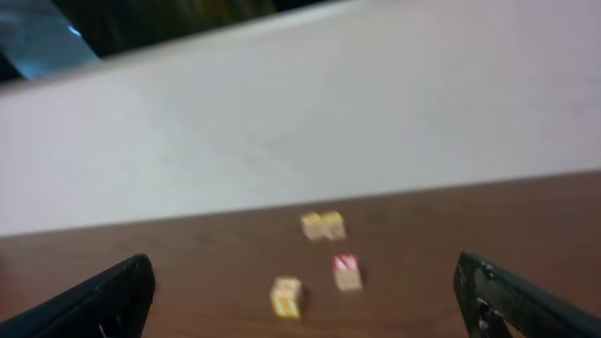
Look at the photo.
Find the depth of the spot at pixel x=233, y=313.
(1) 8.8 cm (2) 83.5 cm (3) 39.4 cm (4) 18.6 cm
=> (3)
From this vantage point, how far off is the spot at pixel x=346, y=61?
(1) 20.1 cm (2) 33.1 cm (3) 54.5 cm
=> (3)
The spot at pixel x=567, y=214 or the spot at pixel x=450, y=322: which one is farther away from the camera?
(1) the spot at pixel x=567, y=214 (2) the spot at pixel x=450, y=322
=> (1)
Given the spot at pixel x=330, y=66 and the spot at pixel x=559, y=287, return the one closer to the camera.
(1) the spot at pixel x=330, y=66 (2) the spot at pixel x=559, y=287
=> (2)
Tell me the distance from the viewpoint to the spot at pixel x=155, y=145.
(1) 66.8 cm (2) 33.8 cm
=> (1)
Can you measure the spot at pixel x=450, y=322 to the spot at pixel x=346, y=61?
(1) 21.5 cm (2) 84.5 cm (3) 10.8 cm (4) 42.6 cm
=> (4)
